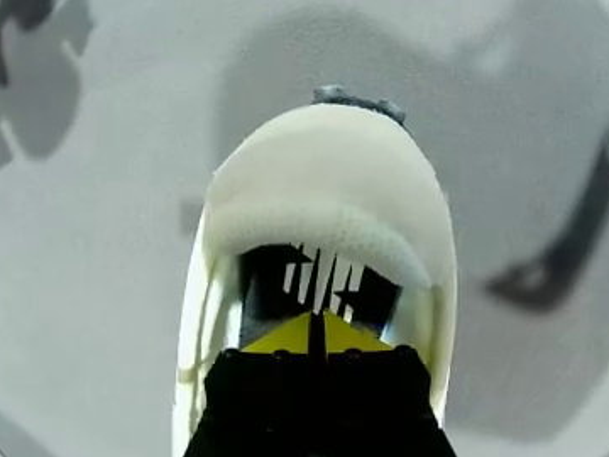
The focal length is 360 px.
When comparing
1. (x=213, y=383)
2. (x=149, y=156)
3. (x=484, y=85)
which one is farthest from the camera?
(x=149, y=156)

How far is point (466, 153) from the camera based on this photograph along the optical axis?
160 millimetres

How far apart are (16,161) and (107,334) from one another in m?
0.134

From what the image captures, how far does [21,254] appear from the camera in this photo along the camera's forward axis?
0.643 feet

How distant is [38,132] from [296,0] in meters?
0.184

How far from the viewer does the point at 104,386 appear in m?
0.201

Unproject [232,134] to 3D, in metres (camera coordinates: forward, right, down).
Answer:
(0.170, -0.036, -0.046)

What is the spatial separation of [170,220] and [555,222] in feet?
0.677

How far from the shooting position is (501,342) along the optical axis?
171 millimetres

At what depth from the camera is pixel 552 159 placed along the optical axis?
0.155 m

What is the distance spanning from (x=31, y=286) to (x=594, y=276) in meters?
0.365

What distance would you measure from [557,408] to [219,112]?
0.912 feet

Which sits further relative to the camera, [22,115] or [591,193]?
[22,115]

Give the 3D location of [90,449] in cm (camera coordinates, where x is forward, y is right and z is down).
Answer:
(21.4, -17.4, 18.7)

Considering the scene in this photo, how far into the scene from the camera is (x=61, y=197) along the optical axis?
0.186m

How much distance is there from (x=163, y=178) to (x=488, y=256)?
172 mm

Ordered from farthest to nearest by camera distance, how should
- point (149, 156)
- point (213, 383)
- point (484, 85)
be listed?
1. point (149, 156)
2. point (484, 85)
3. point (213, 383)

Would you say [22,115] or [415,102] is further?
[22,115]

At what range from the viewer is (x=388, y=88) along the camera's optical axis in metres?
0.160

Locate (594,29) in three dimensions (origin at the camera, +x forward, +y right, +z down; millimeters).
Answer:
(139, 178, -115)

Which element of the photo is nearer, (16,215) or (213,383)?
(213,383)

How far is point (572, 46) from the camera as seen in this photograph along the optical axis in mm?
144

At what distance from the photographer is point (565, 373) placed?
0.170 meters
